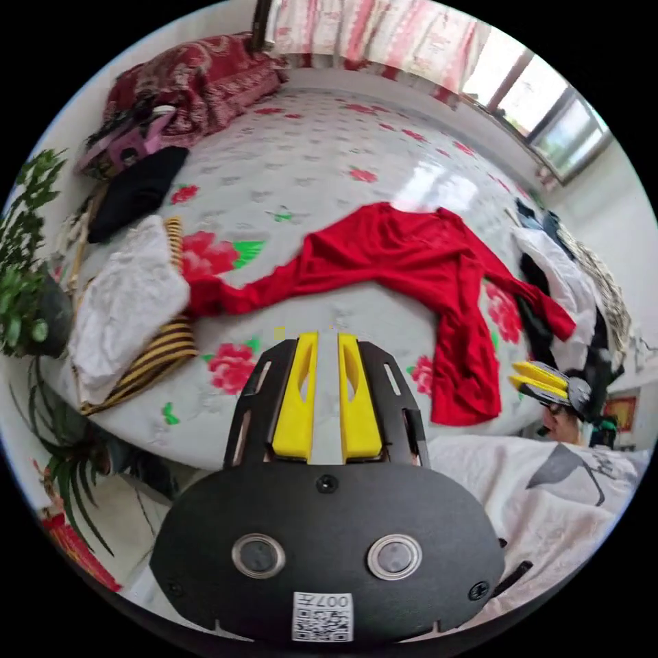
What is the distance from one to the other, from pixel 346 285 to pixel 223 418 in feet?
0.846

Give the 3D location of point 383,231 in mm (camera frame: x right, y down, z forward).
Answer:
(98, -191, 321)

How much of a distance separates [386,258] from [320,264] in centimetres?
11.5

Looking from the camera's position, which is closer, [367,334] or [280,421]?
[280,421]

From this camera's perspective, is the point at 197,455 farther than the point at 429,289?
No

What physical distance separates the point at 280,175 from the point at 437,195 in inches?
16.83

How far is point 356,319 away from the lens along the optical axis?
0.923 feet

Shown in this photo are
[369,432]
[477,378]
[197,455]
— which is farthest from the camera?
[477,378]

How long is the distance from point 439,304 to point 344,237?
0.202m

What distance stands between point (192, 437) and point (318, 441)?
17.2 cm

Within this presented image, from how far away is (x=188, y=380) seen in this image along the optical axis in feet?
0.711

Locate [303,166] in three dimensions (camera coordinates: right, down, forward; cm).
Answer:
(-6.5, -40.0, 35.5)

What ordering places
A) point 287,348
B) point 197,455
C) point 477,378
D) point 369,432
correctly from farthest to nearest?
point 477,378 → point 197,455 → point 287,348 → point 369,432

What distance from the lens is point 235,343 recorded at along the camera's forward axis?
24.3 cm

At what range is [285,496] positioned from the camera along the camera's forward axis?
0.137 feet

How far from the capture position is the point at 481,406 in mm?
272

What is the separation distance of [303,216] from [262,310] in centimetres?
19.5

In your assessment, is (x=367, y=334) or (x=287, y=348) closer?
(x=287, y=348)

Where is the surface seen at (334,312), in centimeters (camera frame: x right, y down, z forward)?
(0.6, -3.2, 27.8)

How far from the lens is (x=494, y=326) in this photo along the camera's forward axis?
33.2cm

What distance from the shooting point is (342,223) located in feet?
1.034

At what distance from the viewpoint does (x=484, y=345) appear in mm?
301

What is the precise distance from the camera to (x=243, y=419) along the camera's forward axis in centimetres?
6.8
